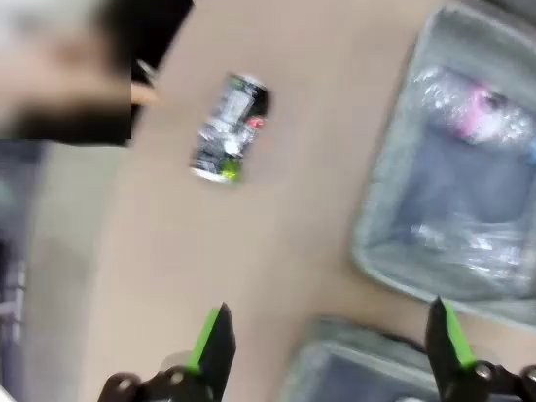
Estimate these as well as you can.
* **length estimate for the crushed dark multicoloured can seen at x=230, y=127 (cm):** 11.2
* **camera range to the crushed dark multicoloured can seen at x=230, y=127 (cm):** 34.2
